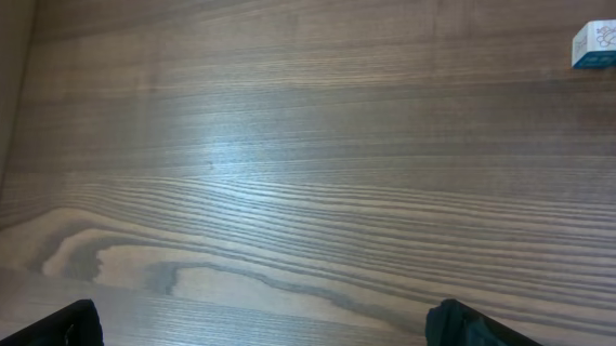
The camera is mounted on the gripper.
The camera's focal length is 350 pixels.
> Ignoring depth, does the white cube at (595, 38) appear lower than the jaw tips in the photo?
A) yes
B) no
B
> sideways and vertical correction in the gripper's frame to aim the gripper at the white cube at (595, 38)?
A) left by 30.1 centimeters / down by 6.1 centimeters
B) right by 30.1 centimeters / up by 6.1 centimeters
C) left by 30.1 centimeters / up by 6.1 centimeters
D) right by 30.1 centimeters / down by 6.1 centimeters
B
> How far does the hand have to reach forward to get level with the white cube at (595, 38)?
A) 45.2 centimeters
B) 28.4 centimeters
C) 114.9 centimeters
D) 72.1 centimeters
B
